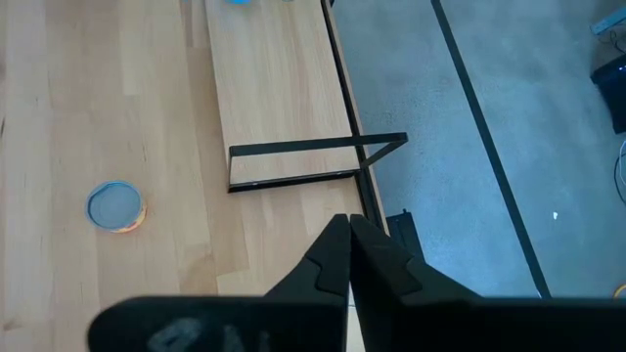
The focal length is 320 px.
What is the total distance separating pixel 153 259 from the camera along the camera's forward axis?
42.0 centimetres

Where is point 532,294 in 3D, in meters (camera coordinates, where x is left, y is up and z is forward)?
(-1.103, -0.607, 1.571)

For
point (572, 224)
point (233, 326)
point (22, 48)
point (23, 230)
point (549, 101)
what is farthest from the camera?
point (549, 101)

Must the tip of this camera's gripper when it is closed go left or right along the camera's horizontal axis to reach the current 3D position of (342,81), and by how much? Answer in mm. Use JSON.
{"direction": "right", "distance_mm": 42}

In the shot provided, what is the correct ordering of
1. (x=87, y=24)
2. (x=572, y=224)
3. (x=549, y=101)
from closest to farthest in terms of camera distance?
(x=87, y=24)
(x=572, y=224)
(x=549, y=101)

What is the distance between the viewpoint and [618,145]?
81.07 inches

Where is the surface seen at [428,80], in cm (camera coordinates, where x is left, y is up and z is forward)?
(-65.9, 52.7, 178.5)

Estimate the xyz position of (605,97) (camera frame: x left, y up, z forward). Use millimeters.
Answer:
(-2014, 524, 2153)

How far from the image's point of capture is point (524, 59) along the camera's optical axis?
6.770 ft

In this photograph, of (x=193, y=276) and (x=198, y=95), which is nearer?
(x=193, y=276)

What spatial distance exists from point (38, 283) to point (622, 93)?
296.5 centimetres

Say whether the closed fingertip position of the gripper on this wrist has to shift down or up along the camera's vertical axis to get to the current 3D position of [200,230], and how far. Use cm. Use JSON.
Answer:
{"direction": "down", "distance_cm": 6.1}

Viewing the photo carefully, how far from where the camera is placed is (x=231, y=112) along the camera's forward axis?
1.516 feet

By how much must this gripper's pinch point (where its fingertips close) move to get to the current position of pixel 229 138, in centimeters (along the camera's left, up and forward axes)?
(12.9, 6.9, 34.2)

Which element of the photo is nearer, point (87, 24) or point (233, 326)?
point (233, 326)

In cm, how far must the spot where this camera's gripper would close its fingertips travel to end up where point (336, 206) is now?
40.1

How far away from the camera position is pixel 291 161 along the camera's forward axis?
466 millimetres

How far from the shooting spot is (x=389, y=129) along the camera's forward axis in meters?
1.623

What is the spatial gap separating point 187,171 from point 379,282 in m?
0.444

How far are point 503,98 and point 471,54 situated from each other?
33.1cm

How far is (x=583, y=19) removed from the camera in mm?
2366

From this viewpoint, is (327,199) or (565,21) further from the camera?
(565,21)

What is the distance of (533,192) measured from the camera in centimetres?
175.6

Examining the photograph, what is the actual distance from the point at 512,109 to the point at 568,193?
584mm

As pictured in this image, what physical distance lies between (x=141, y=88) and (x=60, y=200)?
0.632 ft

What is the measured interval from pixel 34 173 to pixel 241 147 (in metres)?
0.312

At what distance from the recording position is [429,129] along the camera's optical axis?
5.549 ft
